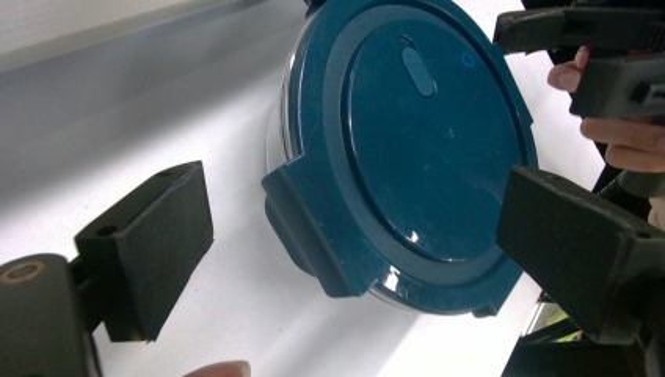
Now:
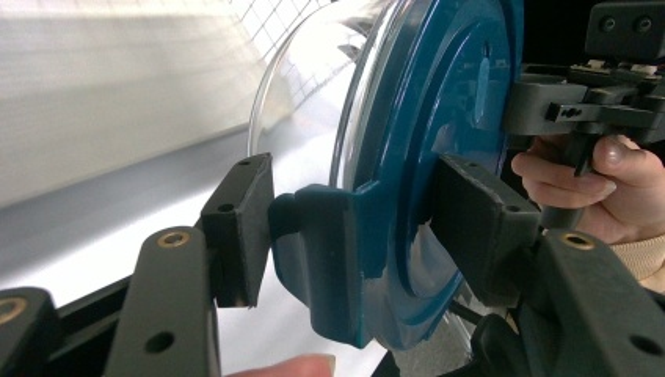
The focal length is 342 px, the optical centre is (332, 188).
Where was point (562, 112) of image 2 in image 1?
moved
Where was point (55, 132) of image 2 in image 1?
out of view
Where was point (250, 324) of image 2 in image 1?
[295, 357]
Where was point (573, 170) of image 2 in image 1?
moved
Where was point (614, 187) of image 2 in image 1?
out of view
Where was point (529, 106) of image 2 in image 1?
moved
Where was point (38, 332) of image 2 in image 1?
on the gripper
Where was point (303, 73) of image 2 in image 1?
out of view
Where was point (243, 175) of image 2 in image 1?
on the gripper
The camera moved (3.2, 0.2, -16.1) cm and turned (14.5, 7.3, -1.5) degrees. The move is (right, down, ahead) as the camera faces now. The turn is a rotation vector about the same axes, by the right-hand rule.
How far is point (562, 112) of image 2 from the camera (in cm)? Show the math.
Match in image 1: it moved, so can't triangulate
Depth ≈ 16.4 cm
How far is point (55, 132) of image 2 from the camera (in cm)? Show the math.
Match in image 1: out of view, so can't triangulate
Depth ≈ 24.2 cm
